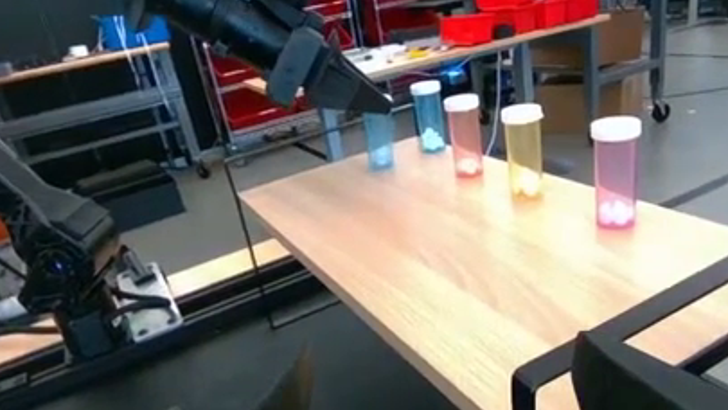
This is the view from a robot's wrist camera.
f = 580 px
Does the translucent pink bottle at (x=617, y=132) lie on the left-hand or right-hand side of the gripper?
The translucent pink bottle at (x=617, y=132)? right.
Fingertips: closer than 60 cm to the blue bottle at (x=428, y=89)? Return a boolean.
True
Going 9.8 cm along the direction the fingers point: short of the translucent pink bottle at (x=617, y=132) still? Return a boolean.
True
